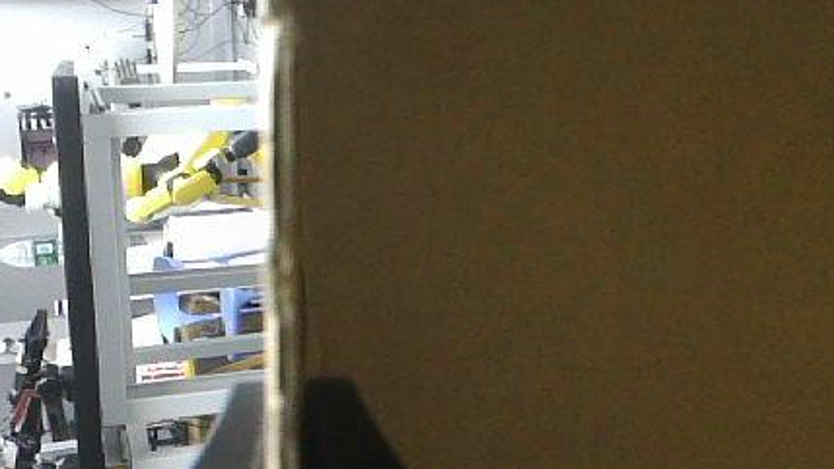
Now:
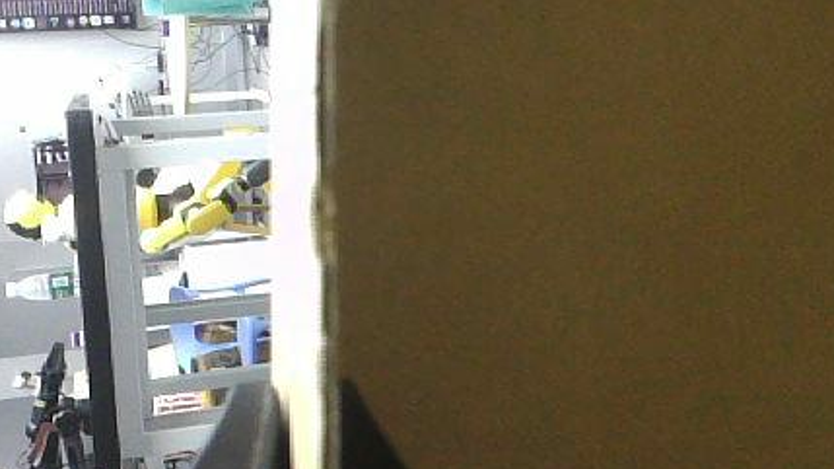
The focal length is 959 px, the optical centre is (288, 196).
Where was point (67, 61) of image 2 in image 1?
[52, 27]
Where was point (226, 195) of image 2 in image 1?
[212, 166]
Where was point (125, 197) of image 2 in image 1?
[110, 166]
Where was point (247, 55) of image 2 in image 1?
[236, 26]
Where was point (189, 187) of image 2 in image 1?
[175, 157]
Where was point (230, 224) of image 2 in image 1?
[215, 195]
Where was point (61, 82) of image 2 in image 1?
[46, 49]
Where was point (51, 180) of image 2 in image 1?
[36, 147]
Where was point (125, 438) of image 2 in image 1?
[107, 406]
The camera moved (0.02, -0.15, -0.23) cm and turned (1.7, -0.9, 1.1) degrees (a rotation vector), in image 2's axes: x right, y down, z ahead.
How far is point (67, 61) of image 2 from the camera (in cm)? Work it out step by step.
Match in image 1: (52, 27)
Lens distortion: small
With the camera's turn undone = (52, 27) rotated by (-1.7, 0.9, -1.1) degrees = (66, 61)
Parallax in x = 66 - 67 = -1 px, too small to triangulate
Estimated depth ≈ 607.0 cm
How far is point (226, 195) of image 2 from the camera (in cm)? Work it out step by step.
Match in image 1: (212, 166)
Lens distortion: small
With the camera's turn undone = (212, 166) rotated by (-1.7, 0.9, -1.1) degrees = (227, 196)
Parallax in x = 227 - 226 = 1 px, too small to triangulate
Estimated depth ≈ 351.9 cm
